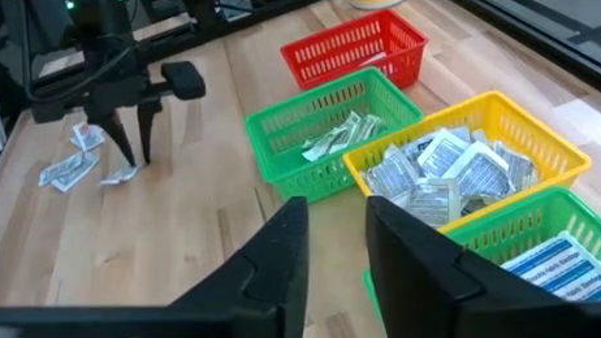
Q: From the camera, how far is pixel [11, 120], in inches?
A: 27.5 in
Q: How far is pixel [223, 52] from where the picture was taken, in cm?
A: 67.1 cm
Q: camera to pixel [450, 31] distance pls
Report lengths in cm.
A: 54.3 cm
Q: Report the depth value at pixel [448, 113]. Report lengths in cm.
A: 35.3 cm
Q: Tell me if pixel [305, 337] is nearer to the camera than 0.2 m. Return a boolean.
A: false
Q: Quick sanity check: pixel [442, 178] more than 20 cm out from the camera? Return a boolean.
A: true
